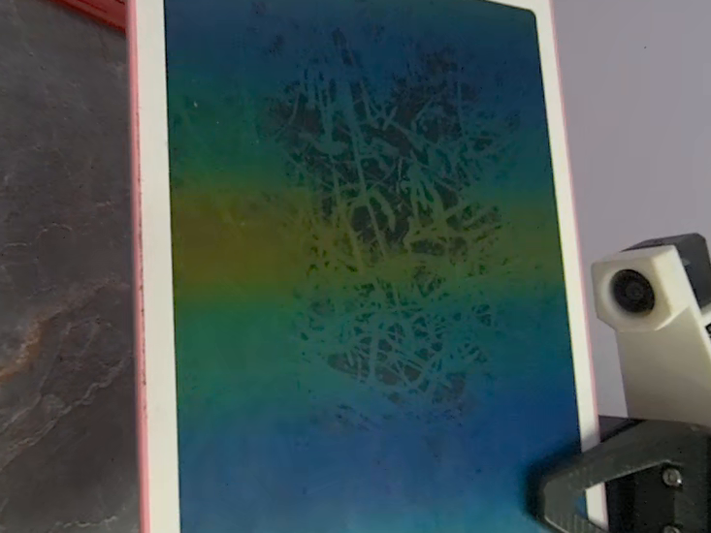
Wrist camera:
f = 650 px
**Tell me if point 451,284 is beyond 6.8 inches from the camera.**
Yes

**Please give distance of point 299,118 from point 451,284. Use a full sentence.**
Point 451,284 lies at a distance from point 299,118 of about 7.6 centimetres.

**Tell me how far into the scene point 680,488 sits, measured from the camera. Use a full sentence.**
Point 680,488 lies at roughly 25.9 centimetres from the camera.

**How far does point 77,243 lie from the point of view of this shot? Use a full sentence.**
The depth of point 77,243 is 28.2 centimetres.

